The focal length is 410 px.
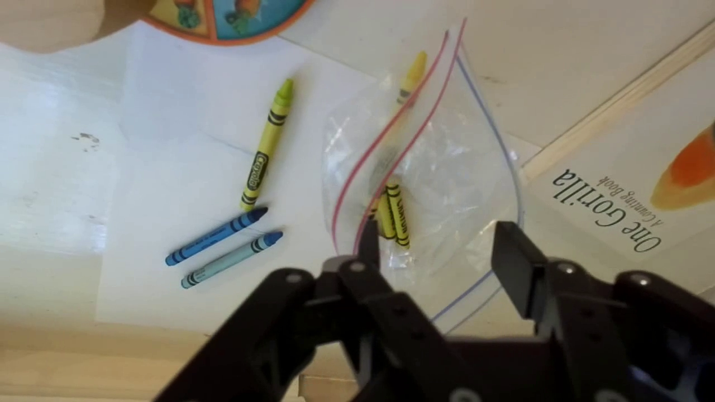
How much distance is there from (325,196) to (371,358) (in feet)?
0.51

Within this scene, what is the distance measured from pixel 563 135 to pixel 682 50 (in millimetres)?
63

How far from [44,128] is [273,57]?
11.8 cm

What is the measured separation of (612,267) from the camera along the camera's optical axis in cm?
34.5

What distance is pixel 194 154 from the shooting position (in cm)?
21.8

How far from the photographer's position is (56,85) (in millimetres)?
182

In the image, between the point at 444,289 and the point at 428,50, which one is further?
the point at 444,289

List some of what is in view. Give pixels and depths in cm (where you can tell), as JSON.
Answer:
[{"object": "clear zip bag", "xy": [447, 185]}, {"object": "round picture disc", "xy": [223, 25], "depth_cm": 16.7}, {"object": "yellow-green crayon", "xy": [267, 144], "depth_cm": 20.9}, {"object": "light-blue crayon", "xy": [232, 260], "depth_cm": 27.8}, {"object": "blue crayon", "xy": [217, 237], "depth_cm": 25.8}]

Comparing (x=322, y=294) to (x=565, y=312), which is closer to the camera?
(x=565, y=312)

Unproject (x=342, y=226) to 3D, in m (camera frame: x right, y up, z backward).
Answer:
(-0.012, -0.015, -0.269)

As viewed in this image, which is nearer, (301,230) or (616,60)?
(616,60)

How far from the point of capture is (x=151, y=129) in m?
0.20

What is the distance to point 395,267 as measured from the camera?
306 millimetres

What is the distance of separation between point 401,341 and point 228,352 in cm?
3.7

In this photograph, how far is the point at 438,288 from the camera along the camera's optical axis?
1.119 feet

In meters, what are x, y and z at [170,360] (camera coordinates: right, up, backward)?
(-0.181, -0.150, -0.389)

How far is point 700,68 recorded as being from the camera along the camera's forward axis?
0.643 ft

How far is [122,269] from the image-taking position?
284 millimetres
